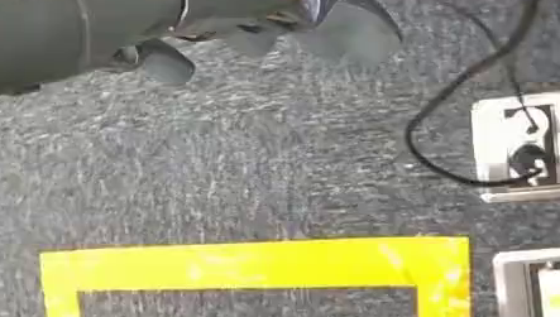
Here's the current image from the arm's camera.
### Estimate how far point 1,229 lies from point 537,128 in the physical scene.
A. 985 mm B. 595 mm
B

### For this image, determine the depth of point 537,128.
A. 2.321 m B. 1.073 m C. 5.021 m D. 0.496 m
D

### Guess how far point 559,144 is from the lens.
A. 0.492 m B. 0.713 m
A

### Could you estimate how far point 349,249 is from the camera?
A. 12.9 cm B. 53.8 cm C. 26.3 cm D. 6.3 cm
B

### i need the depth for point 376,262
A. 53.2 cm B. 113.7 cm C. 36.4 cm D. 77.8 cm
A

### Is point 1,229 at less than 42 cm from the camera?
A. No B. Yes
A

